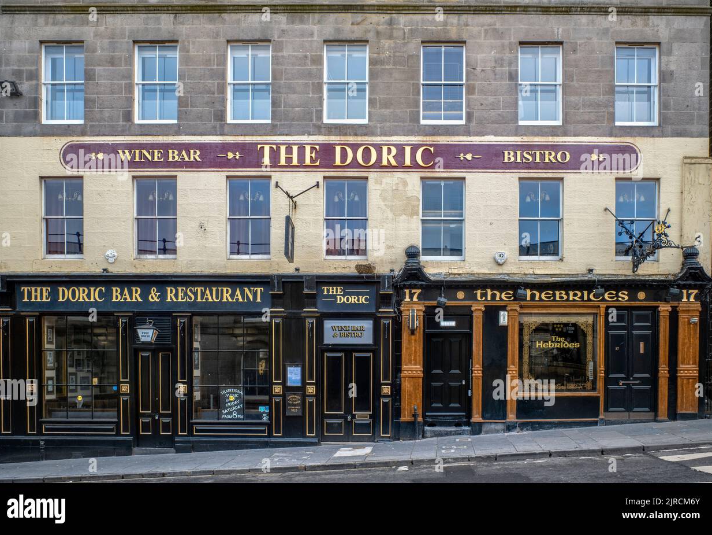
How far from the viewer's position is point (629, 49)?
1463 centimetres

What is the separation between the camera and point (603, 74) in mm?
14419

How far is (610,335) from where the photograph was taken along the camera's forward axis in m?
14.3

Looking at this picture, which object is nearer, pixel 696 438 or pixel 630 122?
pixel 696 438

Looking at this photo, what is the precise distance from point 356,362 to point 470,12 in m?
9.23

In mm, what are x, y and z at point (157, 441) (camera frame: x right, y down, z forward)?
(-4934, 4301, 14204)

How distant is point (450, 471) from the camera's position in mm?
11016

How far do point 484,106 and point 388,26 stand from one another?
10.3 feet

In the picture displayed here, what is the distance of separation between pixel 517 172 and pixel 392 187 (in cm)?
316

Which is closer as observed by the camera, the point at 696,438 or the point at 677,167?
the point at 696,438

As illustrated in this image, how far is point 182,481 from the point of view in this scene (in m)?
11.4

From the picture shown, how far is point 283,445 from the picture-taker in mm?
14015

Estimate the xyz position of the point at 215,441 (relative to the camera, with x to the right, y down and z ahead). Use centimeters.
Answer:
(-347, 427, 1411)

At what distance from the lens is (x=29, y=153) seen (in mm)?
14485

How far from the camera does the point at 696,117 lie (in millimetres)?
14422

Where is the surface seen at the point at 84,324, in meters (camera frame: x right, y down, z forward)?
(-6.87, 1.43, 14.43)

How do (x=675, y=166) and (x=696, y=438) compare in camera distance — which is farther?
(x=675, y=166)

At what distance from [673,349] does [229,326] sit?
11067 mm

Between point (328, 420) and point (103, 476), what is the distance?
5.14m

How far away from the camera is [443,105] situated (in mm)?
14557

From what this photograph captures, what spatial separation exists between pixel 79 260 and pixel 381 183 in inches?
310
